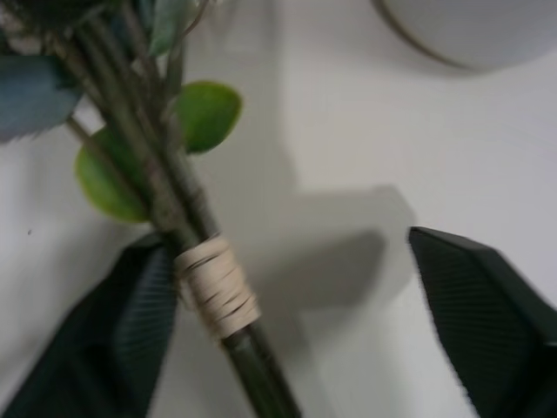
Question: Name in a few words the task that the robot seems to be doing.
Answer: Picking up a bundle of stems

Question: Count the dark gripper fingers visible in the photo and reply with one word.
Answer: Two

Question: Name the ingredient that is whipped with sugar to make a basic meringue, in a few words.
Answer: Egg whites

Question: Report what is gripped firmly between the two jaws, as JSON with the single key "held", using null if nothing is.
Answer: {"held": null}

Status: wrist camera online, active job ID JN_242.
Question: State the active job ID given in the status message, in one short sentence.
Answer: The active job ID is JN_242.

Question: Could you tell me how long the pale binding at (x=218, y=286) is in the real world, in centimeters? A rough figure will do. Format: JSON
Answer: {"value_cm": 2}

